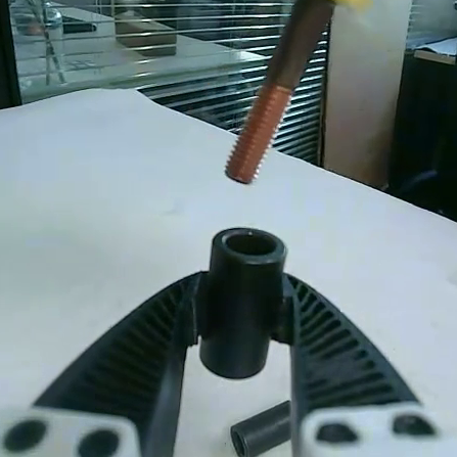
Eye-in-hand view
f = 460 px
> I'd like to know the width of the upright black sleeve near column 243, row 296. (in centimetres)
2.3 cm
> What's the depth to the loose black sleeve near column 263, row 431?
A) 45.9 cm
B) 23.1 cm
B
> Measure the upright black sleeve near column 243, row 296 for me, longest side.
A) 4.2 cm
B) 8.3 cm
A
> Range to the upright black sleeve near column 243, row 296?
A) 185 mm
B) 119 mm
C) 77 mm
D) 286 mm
B
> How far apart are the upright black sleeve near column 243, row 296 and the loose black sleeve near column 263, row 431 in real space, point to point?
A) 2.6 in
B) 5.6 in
B
